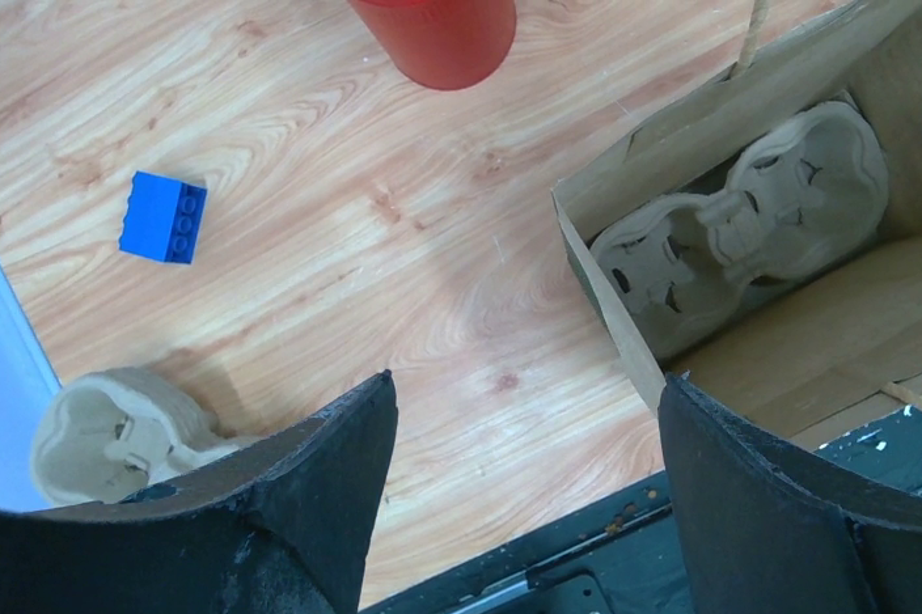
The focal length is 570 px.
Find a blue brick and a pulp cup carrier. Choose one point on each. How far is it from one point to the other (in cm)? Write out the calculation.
Blue brick: at (165, 217), depth ≈ 43.2 cm
Pulp cup carrier: at (741, 223), depth ≈ 38.2 cm
Offset in the image plane ≈ 42.5 cm
Depth offset = 43.2 - 38.2 = 5.0 cm
Straight-line distance = √(offset in the image plane² + depth offset²) = √(42.5² + 5.0²) = 42.8 cm
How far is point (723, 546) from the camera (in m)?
0.100
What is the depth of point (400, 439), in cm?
45.7
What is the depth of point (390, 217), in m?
0.452
